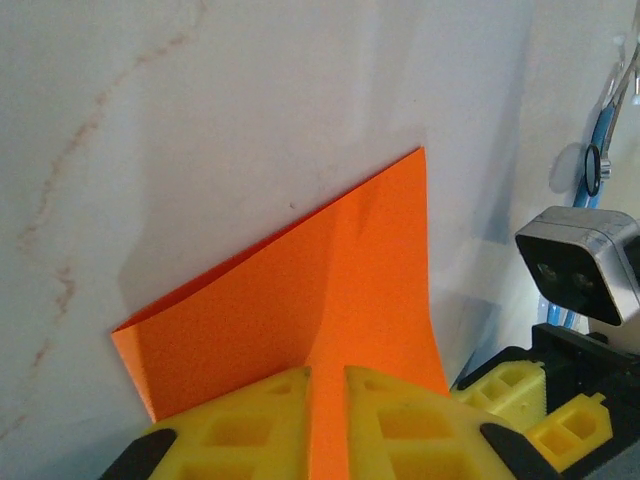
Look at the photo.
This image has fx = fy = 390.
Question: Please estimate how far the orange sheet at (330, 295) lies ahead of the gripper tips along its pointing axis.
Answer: 14mm ahead.

